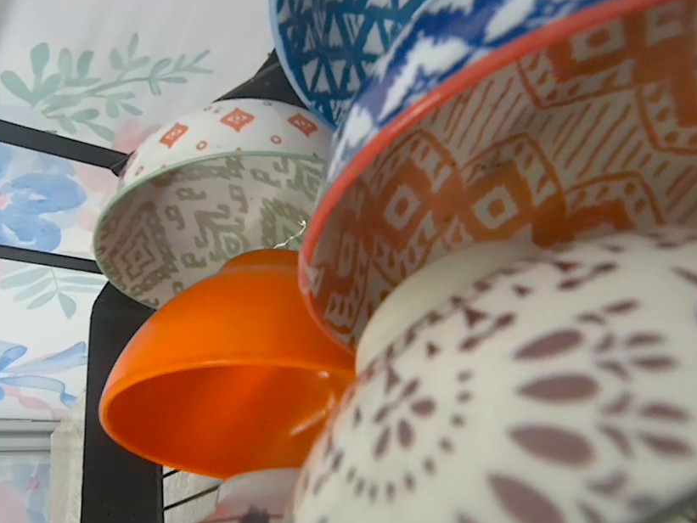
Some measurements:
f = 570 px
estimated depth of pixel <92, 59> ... 31.9 centimetres.
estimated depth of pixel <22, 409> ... 64.5 centimetres.
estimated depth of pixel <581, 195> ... 15.9 centimetres.
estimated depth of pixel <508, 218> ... 16.4 centimetres.
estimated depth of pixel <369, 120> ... 8.8 centimetres.
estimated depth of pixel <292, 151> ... 17.9 centimetres.
